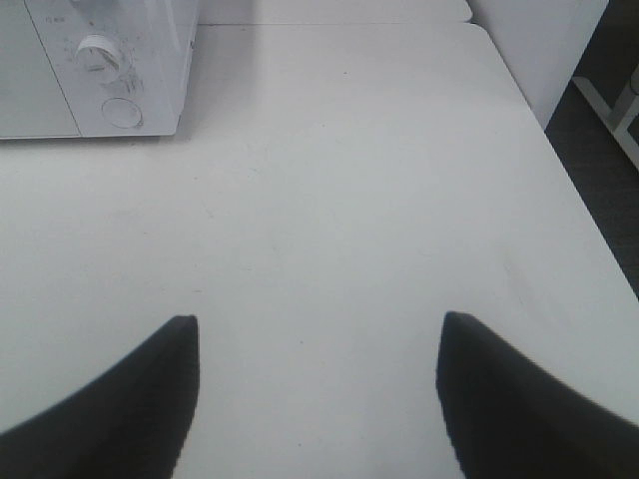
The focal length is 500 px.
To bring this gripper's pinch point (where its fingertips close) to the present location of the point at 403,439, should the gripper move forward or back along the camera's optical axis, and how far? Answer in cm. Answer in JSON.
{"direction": "forward", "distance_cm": 22.1}

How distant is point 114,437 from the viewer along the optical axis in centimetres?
7.2

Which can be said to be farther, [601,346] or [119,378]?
[601,346]

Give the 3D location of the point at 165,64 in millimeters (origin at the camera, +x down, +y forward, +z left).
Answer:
(-145, 465, 142)

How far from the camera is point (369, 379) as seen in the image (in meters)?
0.37

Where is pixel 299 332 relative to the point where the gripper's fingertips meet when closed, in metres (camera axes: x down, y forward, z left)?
(0.057, 0.270, 0.016)

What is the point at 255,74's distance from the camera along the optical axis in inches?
24.04

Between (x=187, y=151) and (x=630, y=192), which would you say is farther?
(x=630, y=192)

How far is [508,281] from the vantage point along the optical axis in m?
0.43

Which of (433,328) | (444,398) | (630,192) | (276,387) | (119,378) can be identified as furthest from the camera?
(630,192)

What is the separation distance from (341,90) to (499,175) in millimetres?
209

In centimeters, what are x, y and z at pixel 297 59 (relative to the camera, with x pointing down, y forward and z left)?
(-20.4, 63.4, 2.8)

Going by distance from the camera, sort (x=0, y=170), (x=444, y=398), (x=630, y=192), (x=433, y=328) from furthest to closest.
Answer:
(x=630, y=192) > (x=0, y=170) > (x=433, y=328) > (x=444, y=398)

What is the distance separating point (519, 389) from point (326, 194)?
16.03 inches

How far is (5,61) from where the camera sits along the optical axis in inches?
17.07

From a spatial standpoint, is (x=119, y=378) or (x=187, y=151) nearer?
(x=119, y=378)

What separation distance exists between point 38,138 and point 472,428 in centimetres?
51.9

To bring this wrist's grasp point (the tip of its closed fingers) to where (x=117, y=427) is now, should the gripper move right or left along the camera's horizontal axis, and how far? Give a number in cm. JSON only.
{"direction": "left", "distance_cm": 2.9}

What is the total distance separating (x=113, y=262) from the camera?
16.84 inches

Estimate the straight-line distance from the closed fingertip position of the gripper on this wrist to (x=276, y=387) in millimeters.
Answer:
260

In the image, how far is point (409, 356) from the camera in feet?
1.25

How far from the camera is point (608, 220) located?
151.3 centimetres

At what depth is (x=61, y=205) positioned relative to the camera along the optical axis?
1.533ft

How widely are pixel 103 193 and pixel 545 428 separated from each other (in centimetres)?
47.4

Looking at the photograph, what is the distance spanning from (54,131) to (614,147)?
178.9 cm

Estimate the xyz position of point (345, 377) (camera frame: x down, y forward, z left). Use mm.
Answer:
(116, 368, -20)

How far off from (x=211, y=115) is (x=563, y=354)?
1.363 ft
